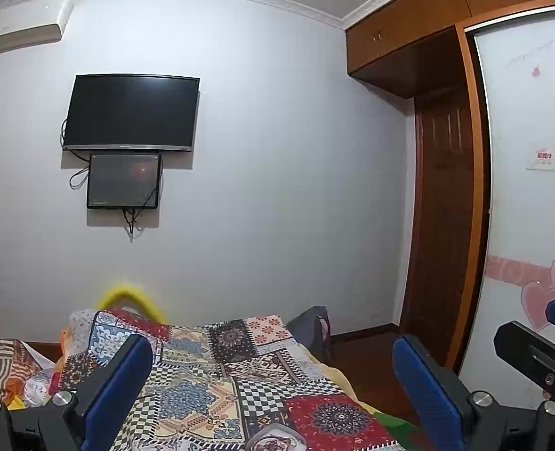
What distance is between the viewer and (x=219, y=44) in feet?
5.025

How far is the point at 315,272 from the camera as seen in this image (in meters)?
1.906

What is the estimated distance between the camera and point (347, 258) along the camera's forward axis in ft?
6.599

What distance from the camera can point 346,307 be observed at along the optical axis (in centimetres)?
204.9

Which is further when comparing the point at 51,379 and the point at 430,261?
the point at 430,261

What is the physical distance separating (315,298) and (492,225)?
1251 millimetres

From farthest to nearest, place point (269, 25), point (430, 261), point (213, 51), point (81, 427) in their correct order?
point (430, 261)
point (269, 25)
point (213, 51)
point (81, 427)

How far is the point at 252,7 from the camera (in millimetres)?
1589

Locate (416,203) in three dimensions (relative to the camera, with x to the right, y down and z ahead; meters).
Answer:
(1.101, -0.197, 2.103)

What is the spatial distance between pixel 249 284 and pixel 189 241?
0.449 m

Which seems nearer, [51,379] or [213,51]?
[51,379]

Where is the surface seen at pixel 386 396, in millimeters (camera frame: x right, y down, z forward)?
(641, 973, 1374)

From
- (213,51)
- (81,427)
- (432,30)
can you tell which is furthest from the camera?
(213,51)

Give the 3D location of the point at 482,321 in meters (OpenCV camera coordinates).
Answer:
(0.918, 0.401, 0.998)

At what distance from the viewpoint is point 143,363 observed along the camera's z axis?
0.101m

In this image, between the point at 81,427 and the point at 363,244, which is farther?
the point at 363,244

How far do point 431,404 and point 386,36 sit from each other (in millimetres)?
2039

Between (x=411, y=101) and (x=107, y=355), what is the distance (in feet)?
8.550

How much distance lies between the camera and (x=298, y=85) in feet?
5.799

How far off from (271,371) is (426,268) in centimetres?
165.9

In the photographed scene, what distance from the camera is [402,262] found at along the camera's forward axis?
7.320ft

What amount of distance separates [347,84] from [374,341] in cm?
200.1

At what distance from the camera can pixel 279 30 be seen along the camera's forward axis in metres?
1.682
